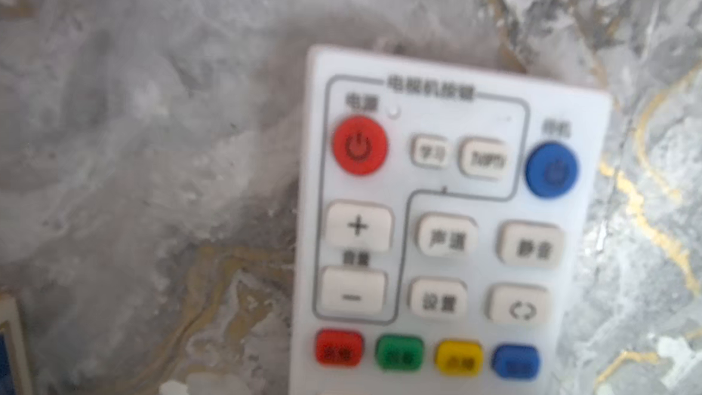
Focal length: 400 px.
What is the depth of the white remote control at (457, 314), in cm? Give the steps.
True size ≈ 4.8 cm
Edge pixels: (293, 303), (560, 321)
Size in pixels = √((560 − 293)² + (321 − 303)²) = 268 px
Depth = focal length × true size ÷ size in pixels = 400 × 4.8 ÷ 268 = 7.2 cm
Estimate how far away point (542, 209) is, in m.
0.069
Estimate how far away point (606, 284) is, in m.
0.090
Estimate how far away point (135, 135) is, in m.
0.075
